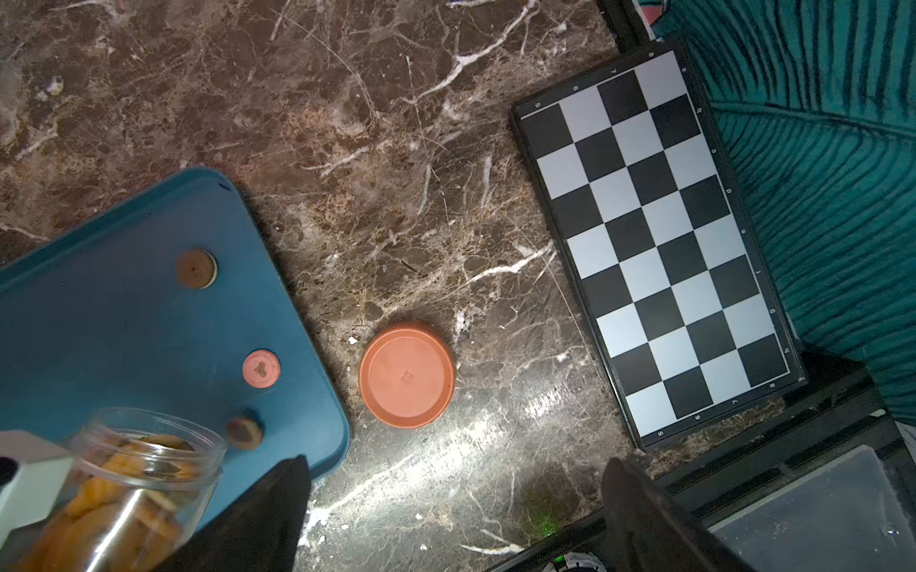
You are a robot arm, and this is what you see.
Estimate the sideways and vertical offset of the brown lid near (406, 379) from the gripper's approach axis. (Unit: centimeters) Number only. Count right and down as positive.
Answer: -4.0, 8.9
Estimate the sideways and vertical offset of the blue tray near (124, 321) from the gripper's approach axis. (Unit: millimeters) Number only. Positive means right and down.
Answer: -288, 56
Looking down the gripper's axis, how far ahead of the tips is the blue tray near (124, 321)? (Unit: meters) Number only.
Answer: 0.173
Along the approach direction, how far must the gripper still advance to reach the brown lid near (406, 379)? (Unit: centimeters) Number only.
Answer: 14.5
